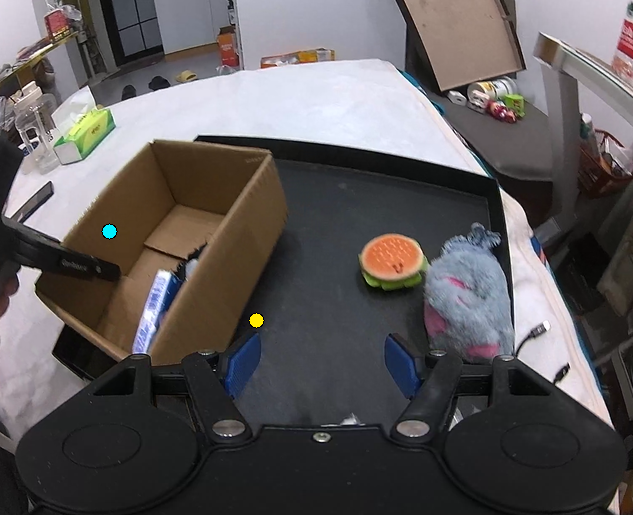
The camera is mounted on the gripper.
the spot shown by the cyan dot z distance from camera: 268 mm
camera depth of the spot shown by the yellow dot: 281 mm
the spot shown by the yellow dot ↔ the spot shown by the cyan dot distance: 178 mm
